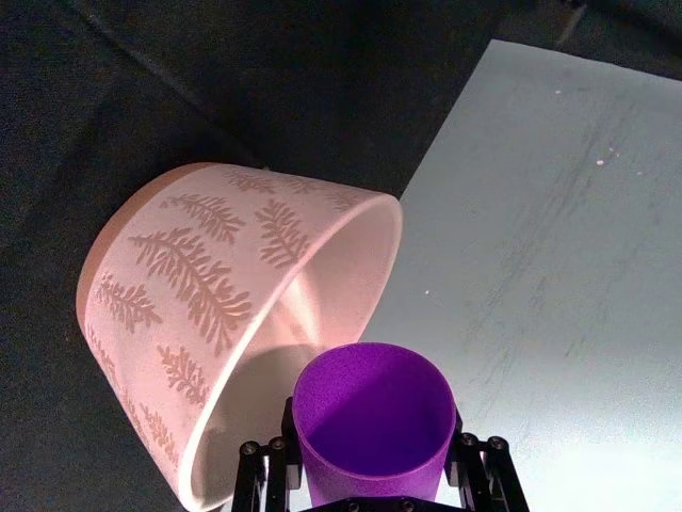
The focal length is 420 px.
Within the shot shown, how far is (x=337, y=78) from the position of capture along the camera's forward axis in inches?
9.02

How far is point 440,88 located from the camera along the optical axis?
0.381 meters

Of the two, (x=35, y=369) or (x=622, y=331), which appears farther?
(x=622, y=331)

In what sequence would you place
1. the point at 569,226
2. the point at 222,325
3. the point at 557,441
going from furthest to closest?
1. the point at 569,226
2. the point at 557,441
3. the point at 222,325

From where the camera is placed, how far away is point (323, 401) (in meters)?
0.158

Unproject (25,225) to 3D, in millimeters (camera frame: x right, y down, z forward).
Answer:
(-94, -9, 124)

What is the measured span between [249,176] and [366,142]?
16.8cm

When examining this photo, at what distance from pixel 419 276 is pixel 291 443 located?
23.69 inches

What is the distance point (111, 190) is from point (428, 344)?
2.042 ft

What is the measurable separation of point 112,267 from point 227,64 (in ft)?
0.282

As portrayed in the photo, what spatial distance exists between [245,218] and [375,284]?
0.333ft

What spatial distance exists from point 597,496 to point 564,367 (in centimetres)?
18.5

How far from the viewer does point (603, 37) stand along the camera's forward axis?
603 mm

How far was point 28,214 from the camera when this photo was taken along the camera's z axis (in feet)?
0.404

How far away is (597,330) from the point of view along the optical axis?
25.11 inches

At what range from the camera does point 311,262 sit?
221mm

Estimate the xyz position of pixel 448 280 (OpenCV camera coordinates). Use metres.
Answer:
(0.181, 0.039, 0.706)

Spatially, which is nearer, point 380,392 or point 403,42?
point 380,392

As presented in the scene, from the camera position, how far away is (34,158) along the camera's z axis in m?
0.117

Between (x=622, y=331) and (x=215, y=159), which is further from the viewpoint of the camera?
(x=622, y=331)

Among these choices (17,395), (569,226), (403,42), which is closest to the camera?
(17,395)

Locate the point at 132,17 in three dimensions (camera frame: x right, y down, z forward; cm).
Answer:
(-6.0, -6.9, 12.0)

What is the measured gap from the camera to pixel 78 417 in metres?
0.186
